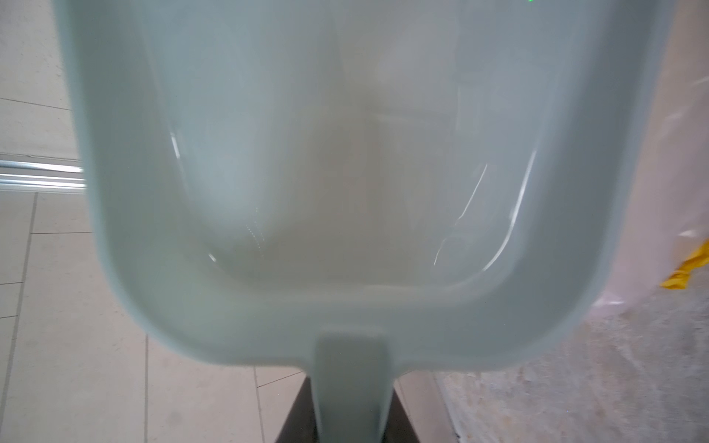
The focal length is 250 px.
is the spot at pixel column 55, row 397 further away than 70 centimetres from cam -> No.
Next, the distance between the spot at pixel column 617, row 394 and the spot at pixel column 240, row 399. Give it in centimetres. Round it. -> 45 centimetres or so.
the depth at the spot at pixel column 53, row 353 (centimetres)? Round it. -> The spot at pixel column 53, row 353 sits about 29 centimetres away.
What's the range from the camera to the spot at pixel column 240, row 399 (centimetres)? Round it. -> Approximately 35 centimetres.
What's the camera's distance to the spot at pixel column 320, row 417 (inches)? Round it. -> The spot at pixel column 320, row 417 sits about 3 inches away.
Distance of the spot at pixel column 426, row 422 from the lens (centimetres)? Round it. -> The spot at pixel column 426, row 422 sits about 44 centimetres away.
